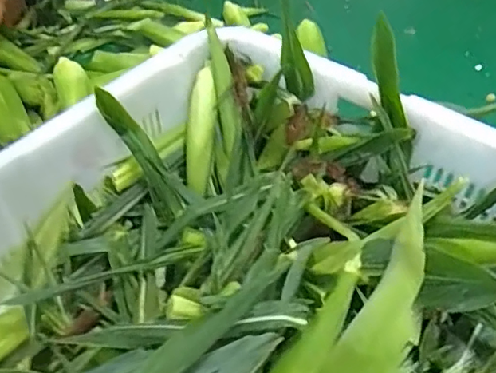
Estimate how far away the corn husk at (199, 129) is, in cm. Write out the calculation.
Opposite edges: (208, 64), (194, 192)
True size ≈ 15.9 cm
Apparent size = √((208 - 194)² + (192 - 64)²) = 129 px
Focal length ≈ 520 px
Distance from the camera = focal length × true size / apparent size = 520 × 15.9 / 129 = 64.1 cm
